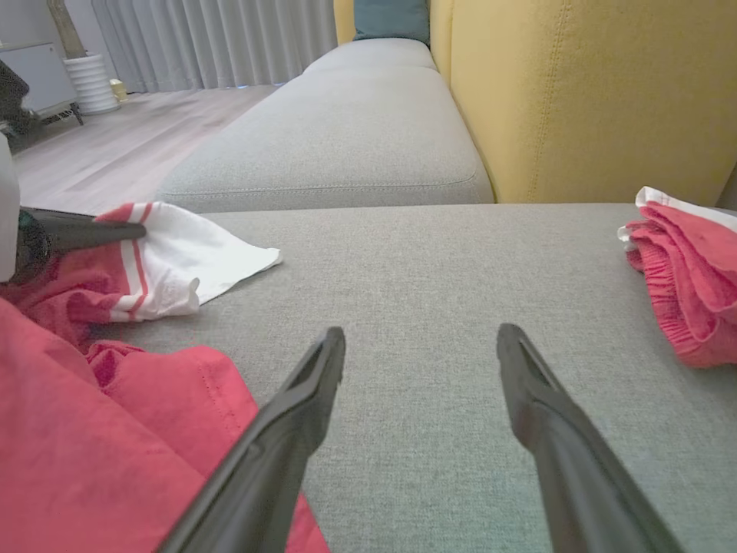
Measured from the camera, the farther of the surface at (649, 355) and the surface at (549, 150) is the surface at (549, 150).
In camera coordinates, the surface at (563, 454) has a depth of 0.06 m.
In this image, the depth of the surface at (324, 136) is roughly 0.69 m.
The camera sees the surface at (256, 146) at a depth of 0.69 m.
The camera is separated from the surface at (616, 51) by 0.41 m.
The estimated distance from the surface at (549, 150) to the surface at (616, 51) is 0.13 m.
